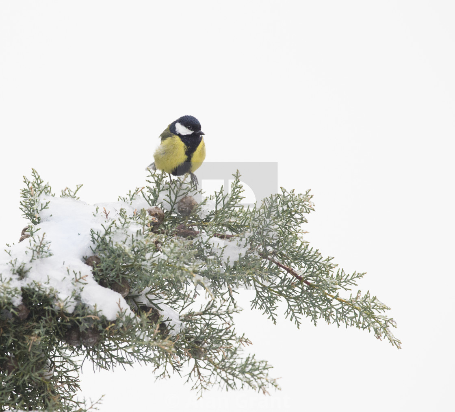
Question: how far is the bird at x=180, y=148 from the spot at x=51, y=250 in real life
Answer: ~25.3 centimetres

Question: How far from the camera would you say the bird at x=180, y=148 is?
Answer: ~74.2 centimetres

Question: Please report the distance between the lens and the spot at x=44, y=289.
Answer: ~50.3 centimetres

Question: does the spot at x=51, y=250 exceed 25 centimetres in distance from the camera
Answer: yep

